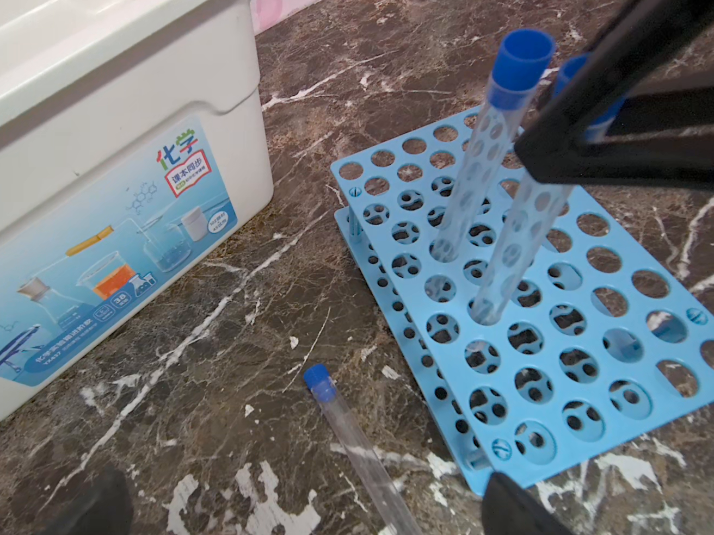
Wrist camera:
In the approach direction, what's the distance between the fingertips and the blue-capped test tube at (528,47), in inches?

About 3 inches.

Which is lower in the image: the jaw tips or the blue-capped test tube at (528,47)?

The jaw tips.

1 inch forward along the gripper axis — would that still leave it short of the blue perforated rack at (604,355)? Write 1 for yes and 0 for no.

1

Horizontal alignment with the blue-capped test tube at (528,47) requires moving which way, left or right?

Right.

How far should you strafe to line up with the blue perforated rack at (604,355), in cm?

14 centimetres to the right.

